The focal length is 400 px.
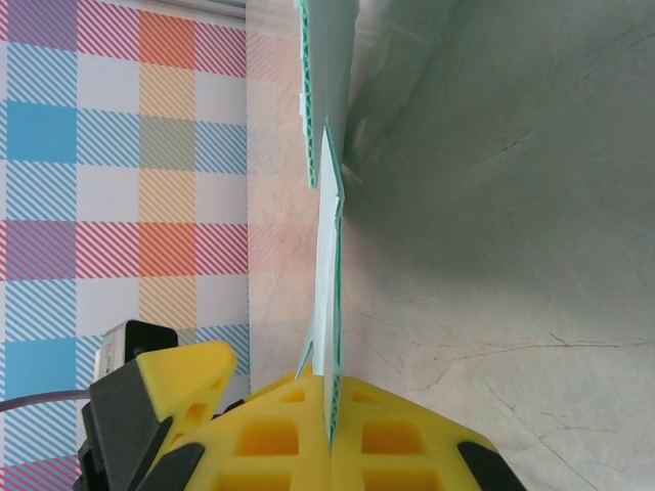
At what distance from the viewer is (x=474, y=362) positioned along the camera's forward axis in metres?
0.18

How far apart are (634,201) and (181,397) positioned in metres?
0.17

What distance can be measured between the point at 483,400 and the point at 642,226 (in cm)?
9.8

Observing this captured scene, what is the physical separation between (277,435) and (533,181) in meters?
0.14

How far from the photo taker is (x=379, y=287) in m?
0.26

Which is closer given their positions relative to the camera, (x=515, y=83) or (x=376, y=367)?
(x=515, y=83)

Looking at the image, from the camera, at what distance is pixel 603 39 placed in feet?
0.42

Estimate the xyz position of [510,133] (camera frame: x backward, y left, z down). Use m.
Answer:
(-0.164, -0.077, -0.047)

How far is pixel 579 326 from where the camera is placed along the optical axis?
0.451 ft

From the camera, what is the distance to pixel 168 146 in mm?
658

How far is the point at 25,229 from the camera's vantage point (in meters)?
0.58

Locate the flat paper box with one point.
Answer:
(330, 236)

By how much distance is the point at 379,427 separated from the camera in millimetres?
70

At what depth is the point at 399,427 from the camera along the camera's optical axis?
2.75 inches

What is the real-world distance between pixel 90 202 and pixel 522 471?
64.6 centimetres

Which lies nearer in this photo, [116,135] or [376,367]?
[376,367]

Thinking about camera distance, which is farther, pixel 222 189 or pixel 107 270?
pixel 222 189

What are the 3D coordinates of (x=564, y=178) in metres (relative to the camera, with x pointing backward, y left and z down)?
(-0.142, -0.086, -0.024)
